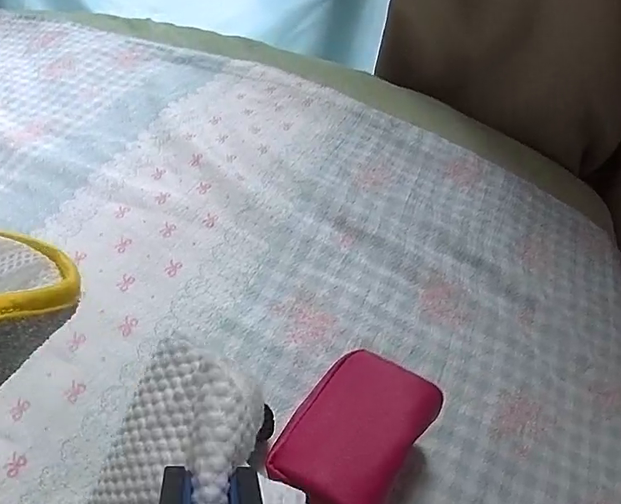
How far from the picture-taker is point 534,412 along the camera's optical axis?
1.124 ft

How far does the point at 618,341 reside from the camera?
0.417 m

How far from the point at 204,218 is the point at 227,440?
0.319 meters

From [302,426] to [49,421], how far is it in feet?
0.508

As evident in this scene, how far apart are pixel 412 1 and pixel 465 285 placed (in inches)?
18.14

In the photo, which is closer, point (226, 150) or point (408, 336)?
point (408, 336)

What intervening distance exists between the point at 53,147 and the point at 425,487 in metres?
0.455

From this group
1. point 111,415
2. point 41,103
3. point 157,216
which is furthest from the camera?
point 41,103

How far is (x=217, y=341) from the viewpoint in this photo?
33.6cm

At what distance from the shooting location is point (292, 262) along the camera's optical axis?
40.3 cm

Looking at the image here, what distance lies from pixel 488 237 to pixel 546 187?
0.613ft

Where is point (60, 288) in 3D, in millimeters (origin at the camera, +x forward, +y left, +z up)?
(171, 91, -11)

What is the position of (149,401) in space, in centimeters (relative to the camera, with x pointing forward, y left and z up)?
(13.5, 4.5, -4.2)

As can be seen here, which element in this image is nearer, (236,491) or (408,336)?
(236,491)

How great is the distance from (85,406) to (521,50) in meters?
0.656

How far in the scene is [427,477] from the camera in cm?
29.0

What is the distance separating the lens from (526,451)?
318 millimetres

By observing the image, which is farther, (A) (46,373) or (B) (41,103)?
(B) (41,103)

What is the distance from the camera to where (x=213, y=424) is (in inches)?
4.79

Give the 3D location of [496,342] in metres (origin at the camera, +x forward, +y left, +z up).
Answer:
(0.384, -0.149, -0.065)

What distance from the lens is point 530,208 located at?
53.4 centimetres

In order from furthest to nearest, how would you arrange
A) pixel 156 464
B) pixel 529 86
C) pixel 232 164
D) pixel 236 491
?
pixel 529 86, pixel 232 164, pixel 156 464, pixel 236 491

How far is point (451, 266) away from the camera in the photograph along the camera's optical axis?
1.436 ft
